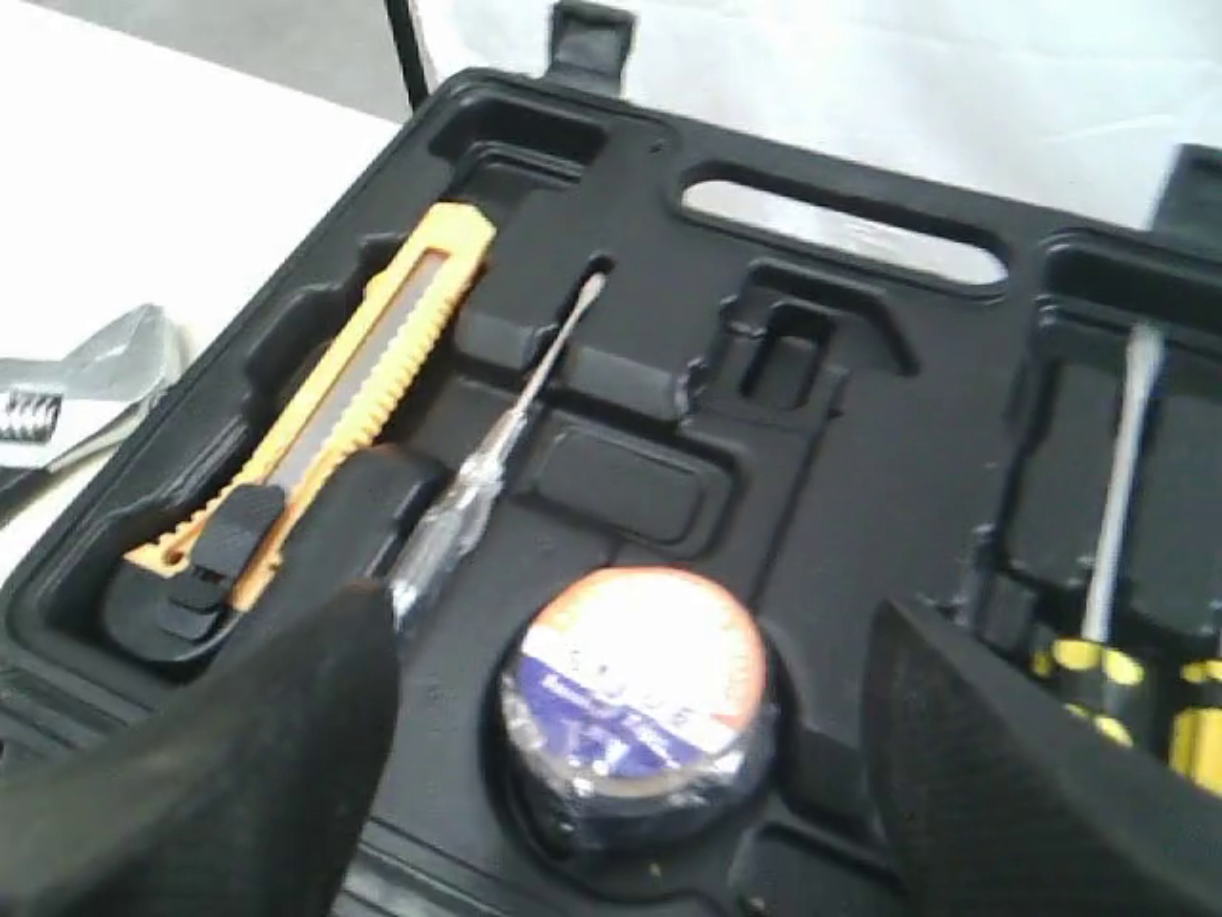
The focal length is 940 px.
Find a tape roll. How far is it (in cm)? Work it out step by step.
Pixel: (634, 711)
Endpoints: (610, 571), (663, 838)
Apparent size = sqrt((663 - 610)**2 + (838 - 571)**2) = 272 px
Physical size ~ 5.0 cm
Depth = focal length * physical size / apparent size = 940 * 5.0 / 272 = 17.3 cm
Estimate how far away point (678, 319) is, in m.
0.249
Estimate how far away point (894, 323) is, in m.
0.248
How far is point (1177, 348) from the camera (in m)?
0.252
